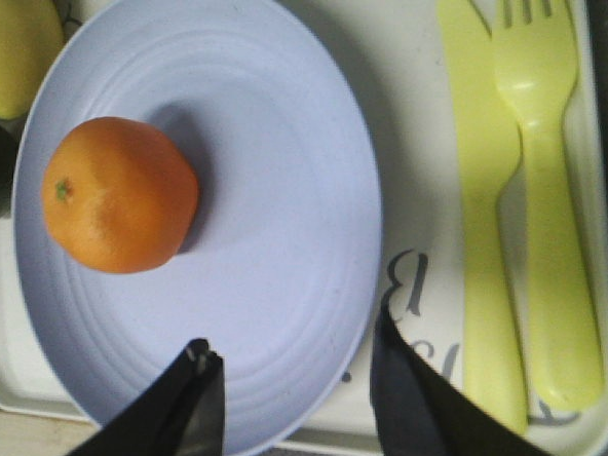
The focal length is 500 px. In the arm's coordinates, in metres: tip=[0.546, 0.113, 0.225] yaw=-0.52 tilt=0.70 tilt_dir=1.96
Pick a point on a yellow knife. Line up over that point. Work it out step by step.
Yellow knife: at (482, 205)
Going straight down, the gripper lands at: (439, 320)
Offset right in the picture ≈ 0.019 m
Offset up in the picture ≈ 0.045 m
Picture right, in the arm's axes = (cos(yaw), sin(yaw)) = (cos(-0.52), sin(-0.52)) = (0.868, -0.497)
Picture up, in the arm's axes = (-sin(yaw), cos(yaw)) = (0.497, 0.868)
Move = offset right × picture right + offset up × picture up = 0.019 × (0.868, -0.497) + 0.045 × (0.497, 0.868) = (0.039, 0.030) m
Target = tip + move = (0.546, 0.113) + (0.039, 0.030) = (0.585, 0.143) m
Distance to move = √(0.039² + 0.030²) = 0.049 m
Lined up before moving (within 0.02 m)? 0.049 ≥ 0.02, so no
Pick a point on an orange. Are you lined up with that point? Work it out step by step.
Orange: at (118, 196)
Going straight down, the gripper lands at: (439, 320)
Offset right in the picture ≈ -0.108 m
Offset up in the picture ≈ 0.053 m
Picture right, in the arm's axes = (cos(yaw), sin(yaw)) = (cos(-0.52), sin(-0.52)) = (0.868, -0.497)
Picture up, in the arm's axes = (-sin(yaw), cos(yaw)) = (0.497, 0.868)
Move = offset right × picture right + offset up × picture up = -0.108 × (0.868, -0.497) + 0.053 × (0.497, 0.868) = (-0.067, 0.100) m
Target = tip + move = (0.546, 0.113) + (-0.067, 0.100) = (0.479, 0.213) m
Distance to move = √((-0.067)² + 0.100²) = 0.120 m
Lined up (within 0.02 m)? 0.120 ≥ 0.02, so no
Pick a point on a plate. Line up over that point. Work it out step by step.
Plate: at (267, 205)
Going straight down, the gripper lands at: (439, 320)
Offset right in the picture ≈ -0.077 m
Offset up in the picture ≈ 0.052 m
Picture right, in the arm's axes = (cos(yaw), sin(yaw)) = (cos(-0.52), sin(-0.52)) = (0.868, -0.497)
Picture up, in the arm's axes = (-sin(yaw), cos(yaw)) = (0.497, 0.868)
Move = offset right × picture right + offset up × picture up = -0.077 × (0.868, -0.497) + 0.052 × (0.497, 0.868) = (-0.041, 0.083) m
Target = tip + move = (0.546, 0.113) + (-0.041, 0.083) = (0.505, 0.196) m
Distance to move = √((-0.041)² + 0.083²) = 0.093 m
Lined up before moving (within 0.02 m)? 0.093 ≥ 0.02, so no
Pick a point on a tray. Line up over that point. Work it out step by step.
Tray: at (410, 92)
Going straight down, the gripper lands at: (439, 320)
Offset right in the picture ≈ -0.007 m
Offset up in the picture ≈ 0.092 m
Picture right, in the arm's axes = (cos(yaw), sin(yaw)) = (cos(-0.52), sin(-0.52)) = (0.868, -0.497)
Picture up, in the arm's axes = (-sin(yaw), cos(yaw)) = (0.497, 0.868)
Move = offset right × picture right + offset up × picture up = -0.007 × (0.868, -0.497) + 0.092 × (0.497, 0.868) = (0.040, 0.083) m
Target = tip + move = (0.546, 0.113) + (0.040, 0.083) = (0.586, 0.196) m
Distance to move = √(0.040² + 0.083²) = 0.092 m
Lined up before moving (within 0.02 m)? 0.092 ≥ 0.02, so no
